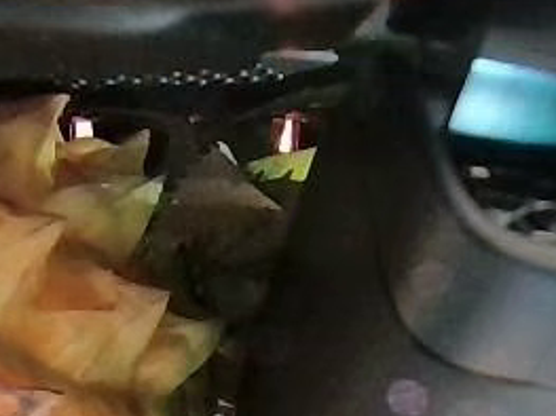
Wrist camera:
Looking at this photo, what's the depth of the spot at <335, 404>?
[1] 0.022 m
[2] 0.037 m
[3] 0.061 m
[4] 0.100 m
[3]
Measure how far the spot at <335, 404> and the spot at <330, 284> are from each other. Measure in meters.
0.012 m
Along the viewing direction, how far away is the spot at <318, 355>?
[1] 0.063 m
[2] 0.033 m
[1]
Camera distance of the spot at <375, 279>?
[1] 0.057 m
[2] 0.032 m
[1]
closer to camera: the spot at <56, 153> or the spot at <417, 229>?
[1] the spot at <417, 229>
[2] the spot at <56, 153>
[1]
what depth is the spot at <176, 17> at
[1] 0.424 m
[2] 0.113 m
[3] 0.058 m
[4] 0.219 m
[3]
